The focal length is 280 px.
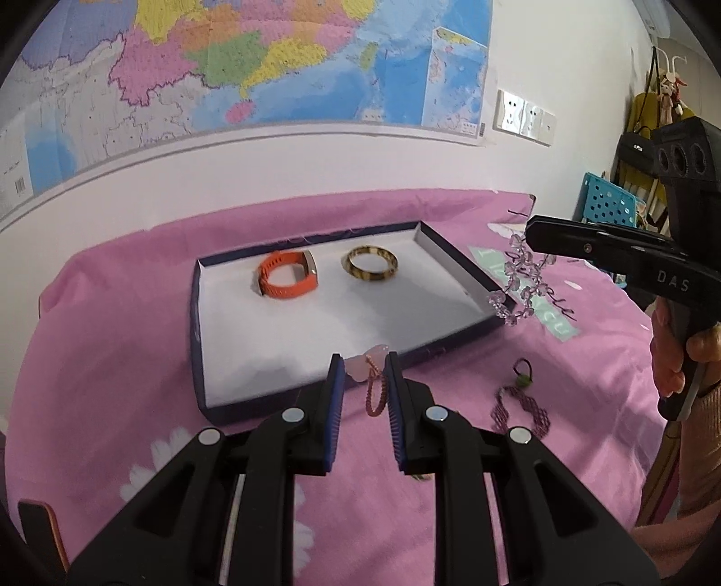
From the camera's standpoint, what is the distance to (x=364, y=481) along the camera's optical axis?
15.0 centimetres

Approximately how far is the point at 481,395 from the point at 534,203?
2.048 ft

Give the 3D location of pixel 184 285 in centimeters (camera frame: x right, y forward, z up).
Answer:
(-20.7, 27.5, 0.7)

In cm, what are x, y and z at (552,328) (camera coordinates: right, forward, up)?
(22.7, 27.3, -4.5)

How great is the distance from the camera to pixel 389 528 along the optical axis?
0.124m

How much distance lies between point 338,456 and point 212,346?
143mm

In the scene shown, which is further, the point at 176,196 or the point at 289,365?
the point at 176,196

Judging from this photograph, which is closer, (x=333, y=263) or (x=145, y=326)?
(x=145, y=326)

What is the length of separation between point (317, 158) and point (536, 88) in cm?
53.1

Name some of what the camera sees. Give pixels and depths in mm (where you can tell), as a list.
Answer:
- pink cloth (112, 360)
- woven cord (376, 383)
- dark purple woven bracelet (526, 404)
- orange watch band (288, 275)
- tray (198, 315): 218 mm
- brown-gold bangle (370, 263)

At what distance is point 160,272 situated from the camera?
0.289 m

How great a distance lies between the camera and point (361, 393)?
20.4 centimetres

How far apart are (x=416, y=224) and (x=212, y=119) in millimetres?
313

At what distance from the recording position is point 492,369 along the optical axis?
8.98 inches

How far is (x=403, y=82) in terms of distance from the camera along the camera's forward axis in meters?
0.327

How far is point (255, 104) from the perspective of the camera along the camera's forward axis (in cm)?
27.4

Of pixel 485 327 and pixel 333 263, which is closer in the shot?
pixel 485 327

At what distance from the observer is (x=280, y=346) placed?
0.229 meters
